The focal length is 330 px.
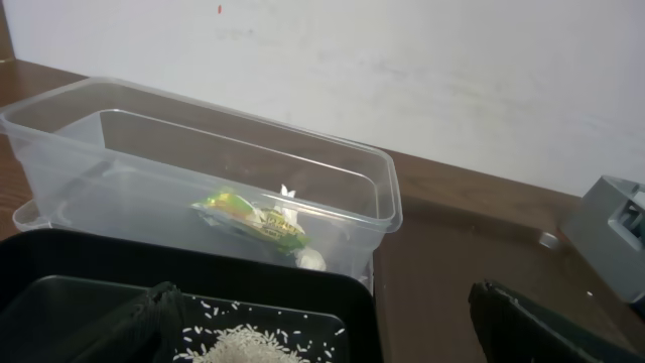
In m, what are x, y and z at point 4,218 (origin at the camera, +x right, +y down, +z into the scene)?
(-0.288, 0.032, 0.291)

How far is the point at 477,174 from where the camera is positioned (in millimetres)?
621

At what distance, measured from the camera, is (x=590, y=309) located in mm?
373

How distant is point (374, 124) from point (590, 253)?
38.3 cm

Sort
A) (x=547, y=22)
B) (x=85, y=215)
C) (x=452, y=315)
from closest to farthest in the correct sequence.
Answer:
(x=85, y=215) < (x=452, y=315) < (x=547, y=22)

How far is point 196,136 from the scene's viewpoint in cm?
37.7

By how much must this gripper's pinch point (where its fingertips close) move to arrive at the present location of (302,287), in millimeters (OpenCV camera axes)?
(-17, 55, 179)

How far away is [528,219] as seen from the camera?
0.520 metres

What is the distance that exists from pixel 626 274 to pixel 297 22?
0.575 meters

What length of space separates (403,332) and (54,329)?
0.264 m

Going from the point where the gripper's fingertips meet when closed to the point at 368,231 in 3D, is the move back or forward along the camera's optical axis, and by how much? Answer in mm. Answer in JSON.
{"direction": "forward", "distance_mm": 149}

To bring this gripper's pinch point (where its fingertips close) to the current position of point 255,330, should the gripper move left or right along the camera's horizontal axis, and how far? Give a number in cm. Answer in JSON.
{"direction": "left", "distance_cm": 5.3}

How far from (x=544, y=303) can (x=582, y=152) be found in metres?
0.402

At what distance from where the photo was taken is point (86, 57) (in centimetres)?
57.2

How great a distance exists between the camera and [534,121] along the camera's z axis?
0.593m

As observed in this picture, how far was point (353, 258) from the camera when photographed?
26.8 cm

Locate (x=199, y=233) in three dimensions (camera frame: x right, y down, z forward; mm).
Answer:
(-104, 42, 271)

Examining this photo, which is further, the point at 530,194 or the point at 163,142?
the point at 530,194

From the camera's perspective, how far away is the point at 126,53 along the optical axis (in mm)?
566

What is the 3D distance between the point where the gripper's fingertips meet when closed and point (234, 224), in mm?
179

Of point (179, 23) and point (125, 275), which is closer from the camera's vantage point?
point (125, 275)

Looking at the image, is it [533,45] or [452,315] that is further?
[533,45]

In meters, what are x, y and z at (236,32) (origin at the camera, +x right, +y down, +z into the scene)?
(-0.147, -0.248, 0.541)

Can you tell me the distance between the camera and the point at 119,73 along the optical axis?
583 mm

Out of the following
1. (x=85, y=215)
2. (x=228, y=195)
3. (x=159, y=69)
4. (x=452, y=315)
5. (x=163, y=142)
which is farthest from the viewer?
(x=159, y=69)

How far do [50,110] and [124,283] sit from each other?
0.541 ft

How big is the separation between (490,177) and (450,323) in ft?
1.303
